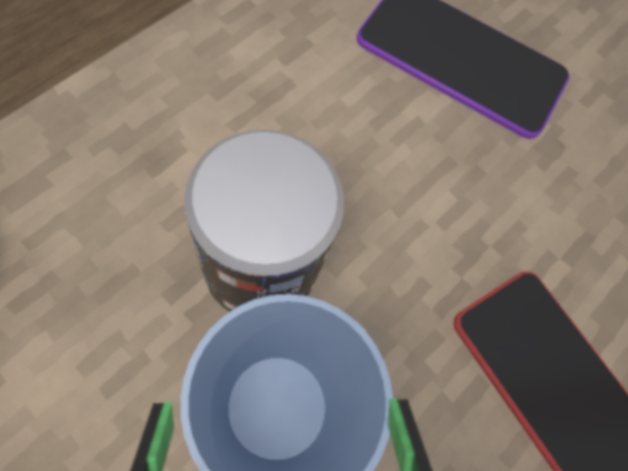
Can you tell how far the phone located at <564, 396> is from the camera (m)? Round it.
=> 0.32 m.
Can you tell how far the can located at <262, 215> is from the camera (m)? Round it.
=> 0.23 m.
Can you tell how far the surface at <234, 342> is from the camera (m)? Round it.
=> 0.26 m.
Can you tell how far the surface at <473, 223> is from the camera (m)? Round it.
=> 0.37 m.
Can you tell how far the cup located at <285, 404> is from the camera (m)? Round it.
=> 0.31 m.
Can you tell how far the surface at <335, 58> is from the camera (m)? Round it.
=> 0.40 m.
